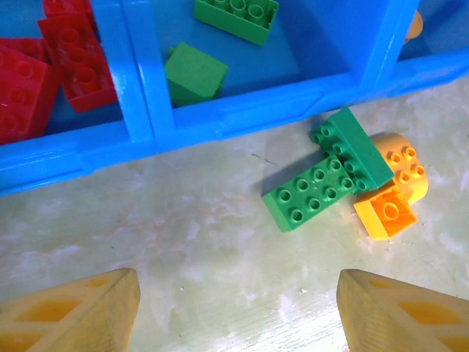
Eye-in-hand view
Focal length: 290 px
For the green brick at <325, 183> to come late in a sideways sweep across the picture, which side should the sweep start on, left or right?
left
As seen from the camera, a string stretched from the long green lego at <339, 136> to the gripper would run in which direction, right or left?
left
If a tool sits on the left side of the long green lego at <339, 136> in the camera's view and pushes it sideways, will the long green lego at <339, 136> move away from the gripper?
yes
